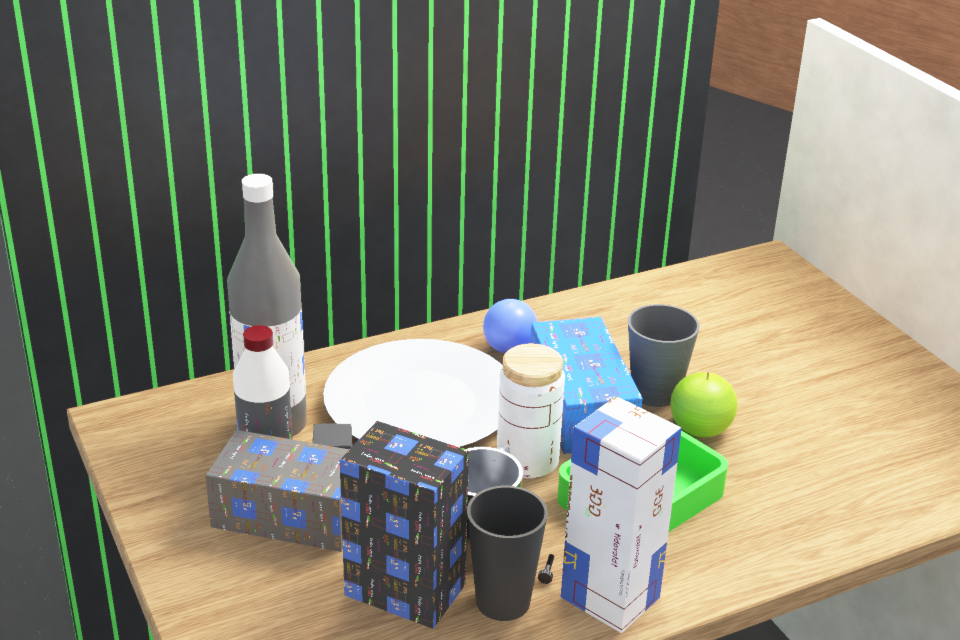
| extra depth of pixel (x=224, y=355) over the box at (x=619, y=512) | 2.2 ft |
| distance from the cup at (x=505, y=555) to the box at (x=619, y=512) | 0.4 ft |
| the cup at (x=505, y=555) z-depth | 4.1 ft |
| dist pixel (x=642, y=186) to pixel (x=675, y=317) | 1.7 ft |
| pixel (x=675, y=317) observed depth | 5.3 ft |
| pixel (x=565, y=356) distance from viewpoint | 5.2 ft |
